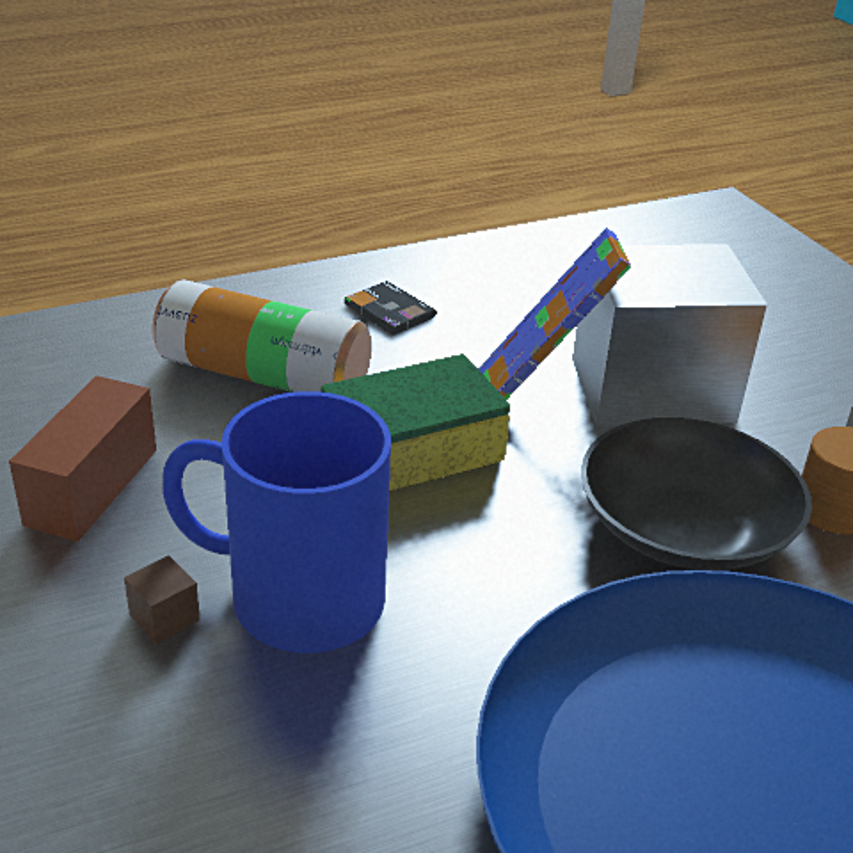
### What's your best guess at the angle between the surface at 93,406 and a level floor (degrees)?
0 degrees

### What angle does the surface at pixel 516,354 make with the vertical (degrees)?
35 degrees

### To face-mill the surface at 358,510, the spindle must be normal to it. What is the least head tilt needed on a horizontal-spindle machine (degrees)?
0 degrees

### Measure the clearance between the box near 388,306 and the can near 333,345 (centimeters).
5.6 cm

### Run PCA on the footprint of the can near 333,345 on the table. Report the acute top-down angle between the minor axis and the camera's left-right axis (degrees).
71 degrees

